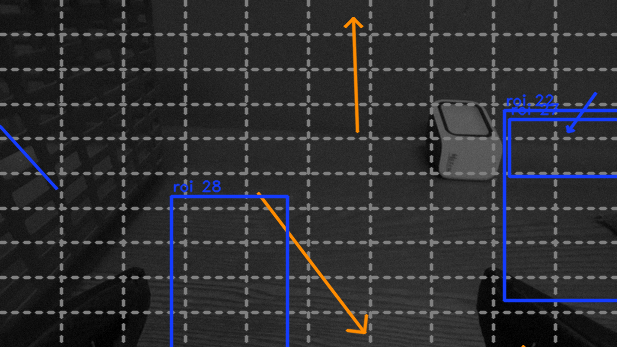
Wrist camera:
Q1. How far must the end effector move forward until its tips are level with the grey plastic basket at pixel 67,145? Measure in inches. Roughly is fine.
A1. 6 inches.

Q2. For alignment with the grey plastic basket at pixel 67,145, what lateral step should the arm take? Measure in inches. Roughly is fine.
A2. 7 inches left.

